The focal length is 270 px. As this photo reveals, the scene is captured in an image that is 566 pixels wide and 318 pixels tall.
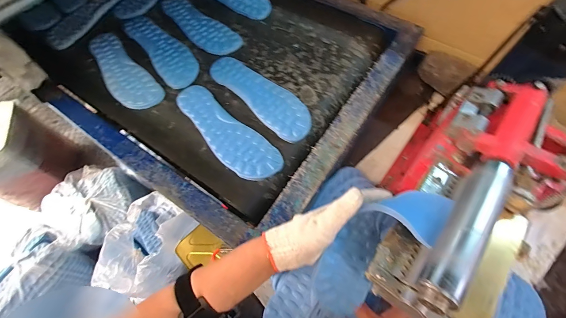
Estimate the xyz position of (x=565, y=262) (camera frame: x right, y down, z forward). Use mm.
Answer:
(505, 184, 489)

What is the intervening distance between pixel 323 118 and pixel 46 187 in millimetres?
1159

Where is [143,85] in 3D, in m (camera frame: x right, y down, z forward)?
(-0.280, -0.149, 0.550)

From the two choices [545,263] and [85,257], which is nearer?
[545,263]

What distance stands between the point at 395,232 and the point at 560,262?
0.42 metres

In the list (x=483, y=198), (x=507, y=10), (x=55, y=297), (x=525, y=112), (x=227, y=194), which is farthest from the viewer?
(x=55, y=297)

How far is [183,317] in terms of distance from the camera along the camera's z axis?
30.9cm

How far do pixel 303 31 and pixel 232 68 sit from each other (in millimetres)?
190

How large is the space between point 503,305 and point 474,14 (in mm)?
525

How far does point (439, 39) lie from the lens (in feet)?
2.00

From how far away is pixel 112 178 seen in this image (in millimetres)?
1002

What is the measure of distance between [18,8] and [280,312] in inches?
17.58

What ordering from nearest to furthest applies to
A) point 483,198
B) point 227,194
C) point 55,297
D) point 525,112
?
1. point 483,198
2. point 525,112
3. point 227,194
4. point 55,297

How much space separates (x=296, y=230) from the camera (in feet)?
1.01

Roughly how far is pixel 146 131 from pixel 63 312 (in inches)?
33.10

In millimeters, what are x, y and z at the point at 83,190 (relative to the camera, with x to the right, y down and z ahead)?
(-712, 113, 977)

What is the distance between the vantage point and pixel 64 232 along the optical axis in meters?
0.93

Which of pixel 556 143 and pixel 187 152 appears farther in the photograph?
pixel 187 152

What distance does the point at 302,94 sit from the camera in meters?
0.53

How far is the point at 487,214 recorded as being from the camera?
270 millimetres

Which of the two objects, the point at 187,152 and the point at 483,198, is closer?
the point at 483,198

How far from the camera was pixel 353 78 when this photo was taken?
1.837 feet

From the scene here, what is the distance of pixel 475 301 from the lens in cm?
28.1
